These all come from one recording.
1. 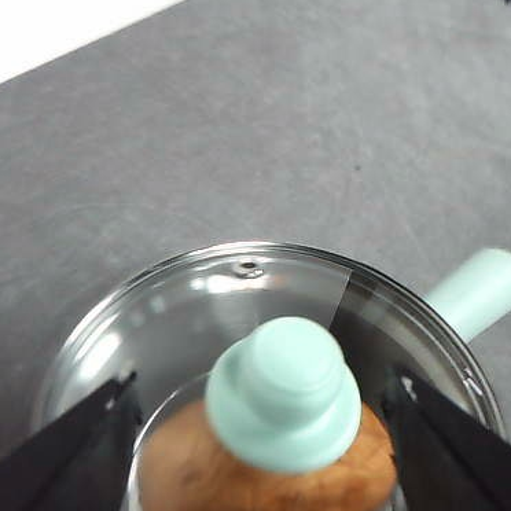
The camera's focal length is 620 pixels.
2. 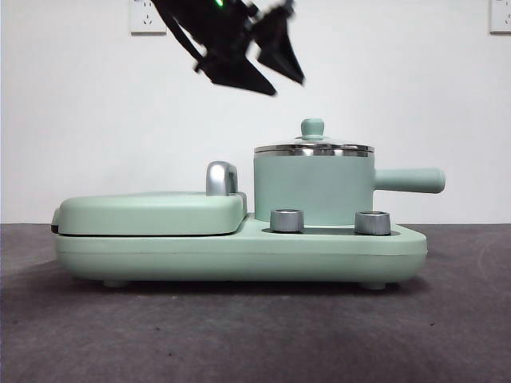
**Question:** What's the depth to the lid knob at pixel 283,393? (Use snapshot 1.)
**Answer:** about 17.9 cm

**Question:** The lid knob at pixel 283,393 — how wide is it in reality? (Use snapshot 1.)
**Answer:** about 4.5 cm

